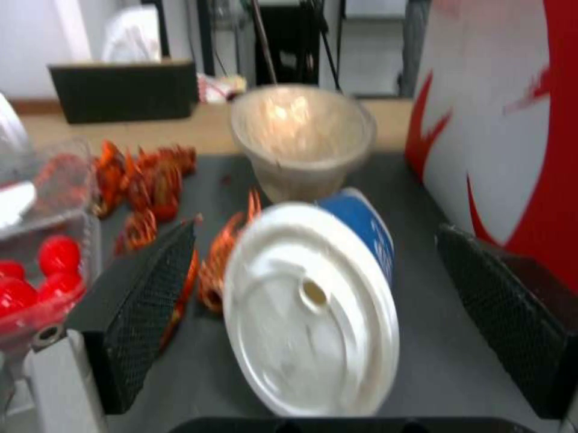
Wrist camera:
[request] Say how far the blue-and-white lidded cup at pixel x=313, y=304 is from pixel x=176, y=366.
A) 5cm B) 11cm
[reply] B) 11cm
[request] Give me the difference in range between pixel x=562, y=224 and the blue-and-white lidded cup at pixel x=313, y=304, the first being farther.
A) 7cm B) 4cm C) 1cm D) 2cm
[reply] B) 4cm
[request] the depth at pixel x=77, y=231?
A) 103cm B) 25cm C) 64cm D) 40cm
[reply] B) 25cm
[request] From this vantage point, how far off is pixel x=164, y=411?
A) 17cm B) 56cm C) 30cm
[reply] A) 17cm
